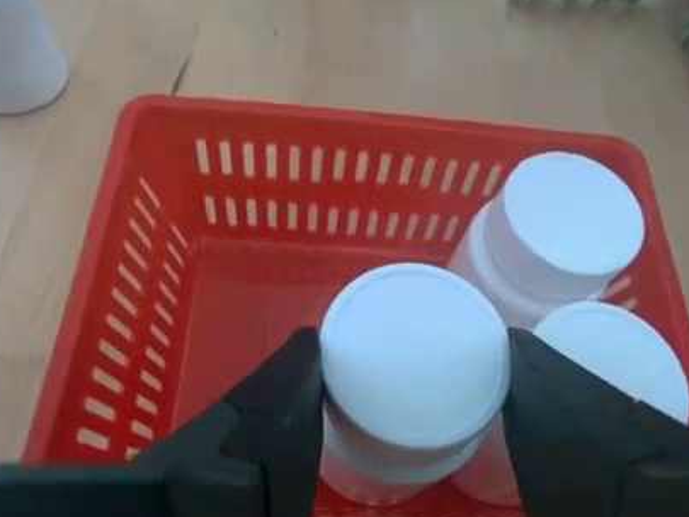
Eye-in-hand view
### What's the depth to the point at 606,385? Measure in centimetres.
Its depth is about 7.9 centimetres.

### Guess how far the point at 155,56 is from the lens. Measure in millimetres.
Roughly 245 millimetres.

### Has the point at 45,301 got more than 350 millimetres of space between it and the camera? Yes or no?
No

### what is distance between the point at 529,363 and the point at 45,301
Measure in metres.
I'd say 0.165 metres.

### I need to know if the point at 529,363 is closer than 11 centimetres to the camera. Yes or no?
Yes

